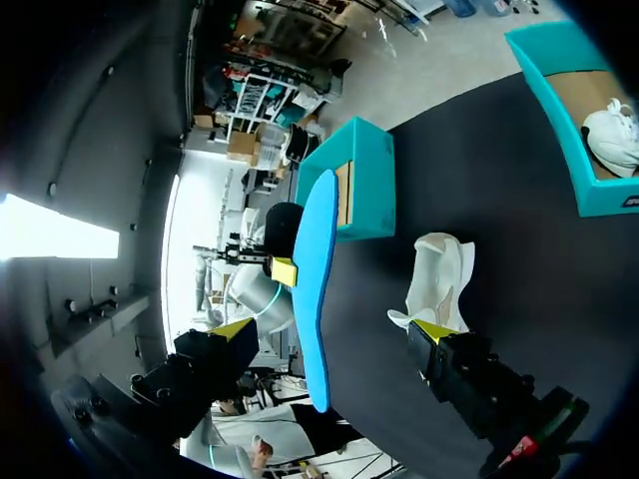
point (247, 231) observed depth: 198.3 centimetres.
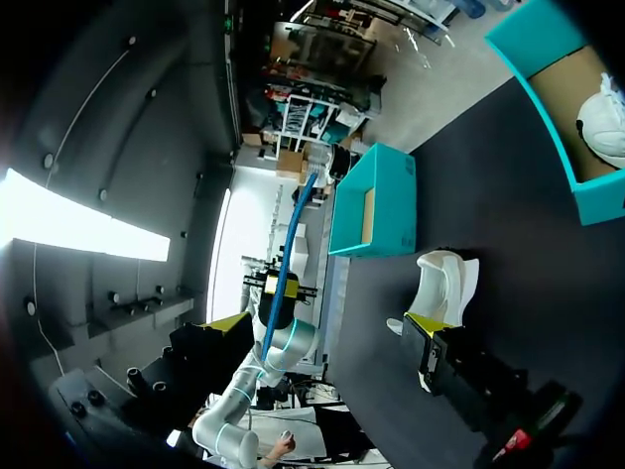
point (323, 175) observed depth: 284.3 centimetres.
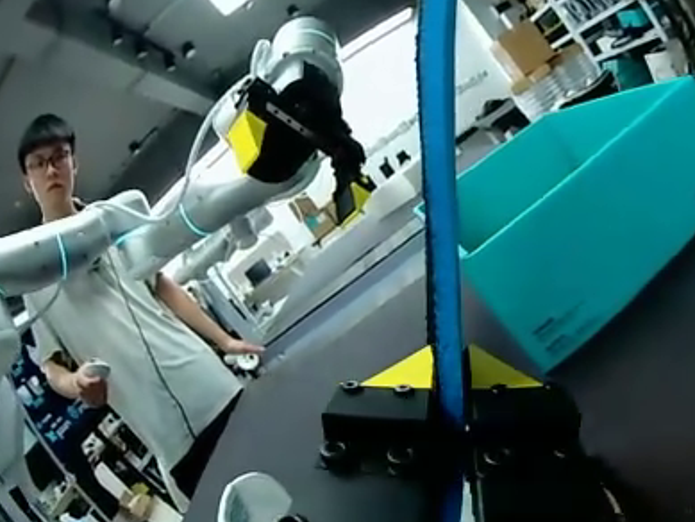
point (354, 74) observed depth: 436.4 centimetres.
